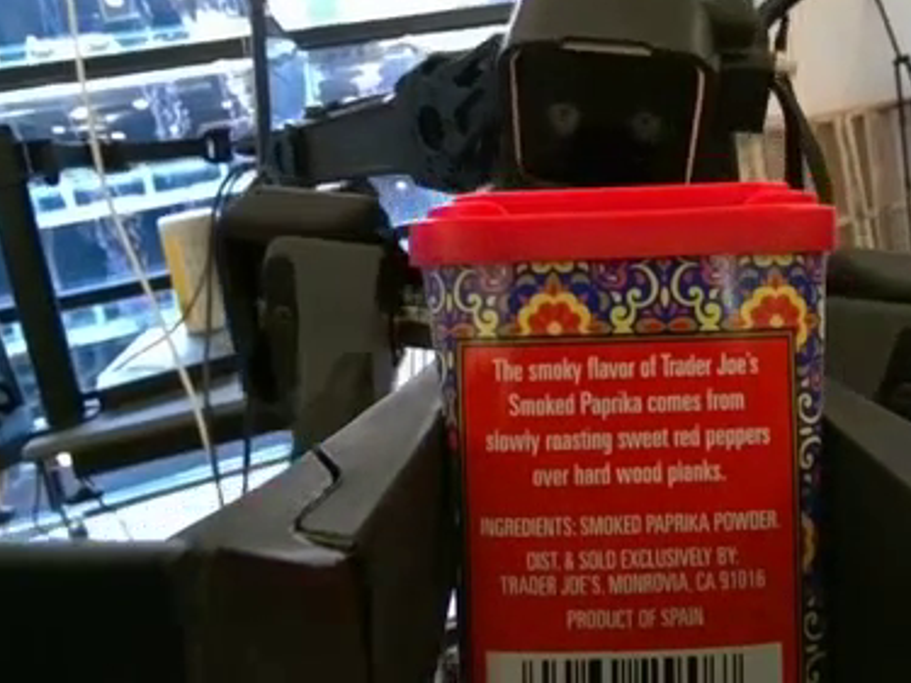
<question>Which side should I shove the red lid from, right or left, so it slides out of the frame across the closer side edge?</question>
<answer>left</answer>
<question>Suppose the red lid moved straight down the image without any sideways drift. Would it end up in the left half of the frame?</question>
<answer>no</answer>
